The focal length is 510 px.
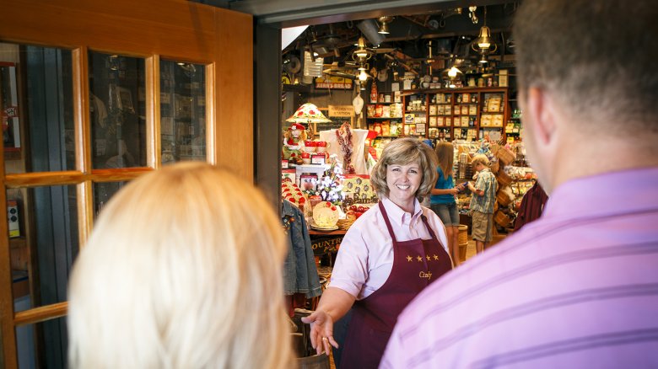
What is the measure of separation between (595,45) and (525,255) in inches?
12.2

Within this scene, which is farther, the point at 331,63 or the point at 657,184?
the point at 331,63

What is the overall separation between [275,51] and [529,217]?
3.44m

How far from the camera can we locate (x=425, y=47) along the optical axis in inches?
492

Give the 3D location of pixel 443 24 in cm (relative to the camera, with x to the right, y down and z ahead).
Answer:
(186, -260, 823)

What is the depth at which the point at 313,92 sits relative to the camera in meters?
13.9

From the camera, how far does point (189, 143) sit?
1862 mm

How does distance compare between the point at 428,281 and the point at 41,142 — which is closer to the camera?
the point at 41,142

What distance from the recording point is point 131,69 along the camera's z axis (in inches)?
65.6

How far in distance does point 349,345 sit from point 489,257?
1550 millimetres

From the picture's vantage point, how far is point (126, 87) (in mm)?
1669

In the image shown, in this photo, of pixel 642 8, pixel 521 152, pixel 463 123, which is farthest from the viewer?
pixel 463 123

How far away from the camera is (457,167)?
34.0 feet

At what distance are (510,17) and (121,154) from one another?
6.26 metres

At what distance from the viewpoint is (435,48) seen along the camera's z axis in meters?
11.6

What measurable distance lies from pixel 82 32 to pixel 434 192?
5.28 m

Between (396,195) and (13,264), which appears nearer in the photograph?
(13,264)

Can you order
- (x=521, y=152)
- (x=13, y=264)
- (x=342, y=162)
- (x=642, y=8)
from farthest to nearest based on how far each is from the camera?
(x=521, y=152) → (x=342, y=162) → (x=13, y=264) → (x=642, y=8)

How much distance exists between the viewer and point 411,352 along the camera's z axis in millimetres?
823

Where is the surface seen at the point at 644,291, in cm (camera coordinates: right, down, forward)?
(42, 14, 67)

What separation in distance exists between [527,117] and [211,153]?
1.30 meters

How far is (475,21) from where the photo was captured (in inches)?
258

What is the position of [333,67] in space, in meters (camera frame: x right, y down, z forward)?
(0.11, -2.77, 12.02)
